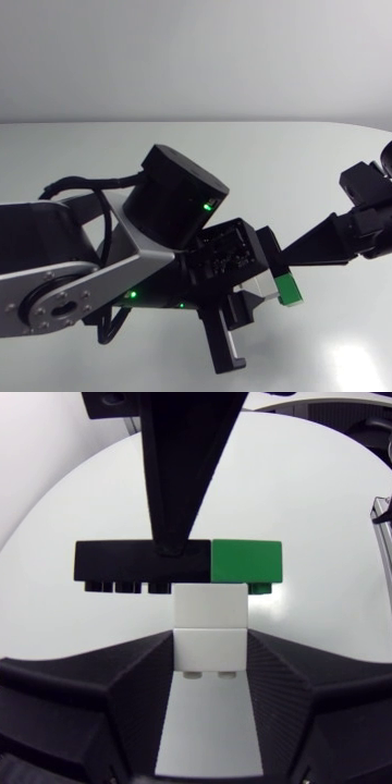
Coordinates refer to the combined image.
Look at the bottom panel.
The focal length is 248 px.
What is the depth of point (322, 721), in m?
0.036
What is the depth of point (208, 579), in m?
0.109
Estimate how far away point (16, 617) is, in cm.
35.2
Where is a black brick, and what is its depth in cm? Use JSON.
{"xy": [142, 564], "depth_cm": 10.7}
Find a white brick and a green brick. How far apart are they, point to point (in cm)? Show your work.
White brick: pixel (210, 614), depth ≈ 10.4 cm
Green brick: pixel (247, 560), depth ≈ 10.8 cm
Difference in the image plane ≈ 2.8 cm
Depth difference = 10.8 - 10.4 = 0.4 cm
Total distance = sqrt(difference in the image plane^2 + depth difference^2) = sqrt(2.8^2 + 0.4^2) = 2.8 cm
